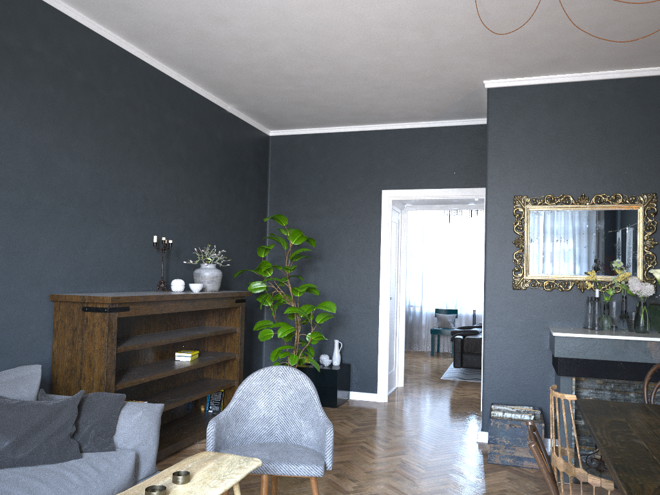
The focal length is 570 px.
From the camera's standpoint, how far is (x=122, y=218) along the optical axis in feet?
13.7

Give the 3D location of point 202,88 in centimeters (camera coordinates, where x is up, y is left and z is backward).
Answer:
(153, 116, -519)

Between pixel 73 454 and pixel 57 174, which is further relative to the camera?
pixel 57 174

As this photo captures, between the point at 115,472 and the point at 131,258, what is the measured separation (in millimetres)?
1915

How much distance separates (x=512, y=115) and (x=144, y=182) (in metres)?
3.03

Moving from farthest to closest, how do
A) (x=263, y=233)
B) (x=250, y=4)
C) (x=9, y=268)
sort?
(x=263, y=233), (x=250, y=4), (x=9, y=268)

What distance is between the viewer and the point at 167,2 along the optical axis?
140 inches

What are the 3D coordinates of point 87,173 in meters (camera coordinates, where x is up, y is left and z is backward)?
(0.56, 1.63, -3.84)

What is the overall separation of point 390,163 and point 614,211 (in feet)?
8.01

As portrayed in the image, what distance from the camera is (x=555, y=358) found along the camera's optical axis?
4189 mm

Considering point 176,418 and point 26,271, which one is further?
point 176,418

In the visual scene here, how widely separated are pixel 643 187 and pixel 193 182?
3716mm

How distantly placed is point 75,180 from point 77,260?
523 mm

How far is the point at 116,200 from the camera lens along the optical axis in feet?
13.5

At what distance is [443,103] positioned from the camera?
5.44 meters

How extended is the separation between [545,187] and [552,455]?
267cm

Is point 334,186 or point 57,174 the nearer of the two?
point 57,174

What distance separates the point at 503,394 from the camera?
4.68 metres

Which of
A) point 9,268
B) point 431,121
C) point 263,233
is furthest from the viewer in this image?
point 263,233

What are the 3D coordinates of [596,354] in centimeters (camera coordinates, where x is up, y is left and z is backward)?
(-67, -183, -393)

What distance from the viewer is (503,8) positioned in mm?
3520

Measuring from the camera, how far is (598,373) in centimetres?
394

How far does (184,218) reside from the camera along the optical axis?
4.97 meters
